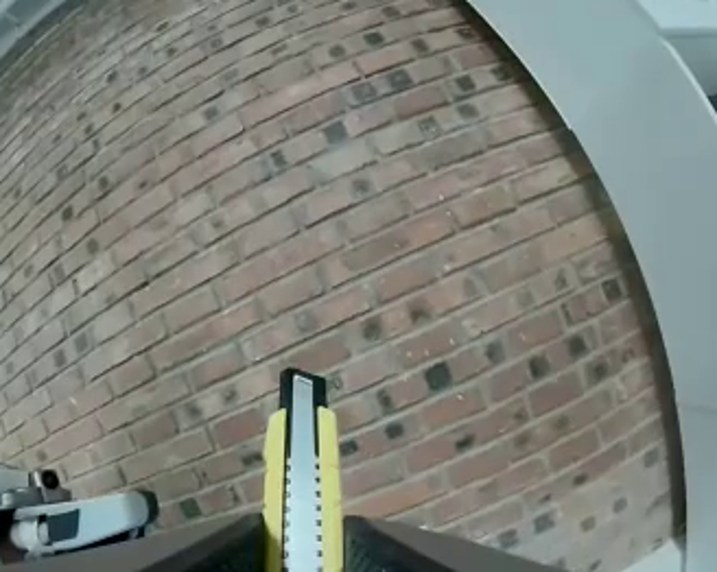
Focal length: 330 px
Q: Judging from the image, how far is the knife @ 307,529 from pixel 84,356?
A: roughly 0.714 m
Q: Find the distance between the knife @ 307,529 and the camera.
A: Estimated at 0.092 m.
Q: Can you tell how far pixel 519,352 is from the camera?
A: It's about 0.546 m away.
